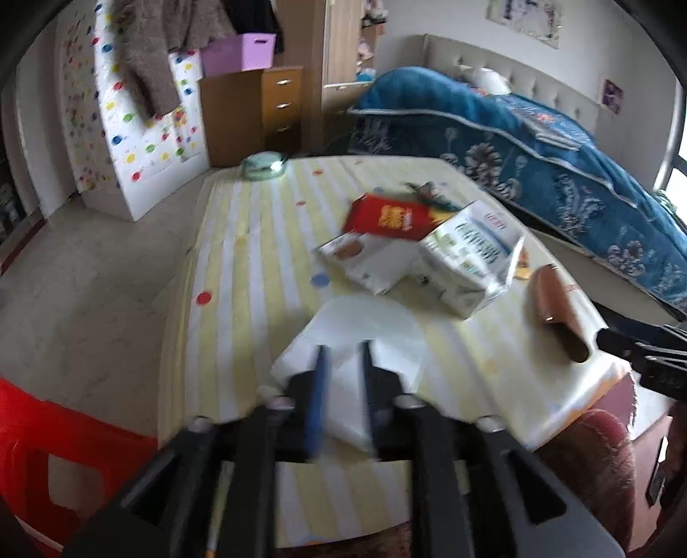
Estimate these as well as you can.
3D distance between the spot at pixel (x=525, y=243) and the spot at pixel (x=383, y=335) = 9.9 in.
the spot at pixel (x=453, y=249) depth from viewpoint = 7.6 in.
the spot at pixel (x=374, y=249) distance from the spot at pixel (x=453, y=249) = 2.7 in.
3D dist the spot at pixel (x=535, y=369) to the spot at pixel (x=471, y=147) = 20.9 in.
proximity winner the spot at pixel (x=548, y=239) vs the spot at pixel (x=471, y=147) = The spot at pixel (x=471, y=147).
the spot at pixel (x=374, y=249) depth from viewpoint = 9.0 in.
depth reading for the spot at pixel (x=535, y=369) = 6.3 in.
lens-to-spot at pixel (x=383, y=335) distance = 6.8 in.
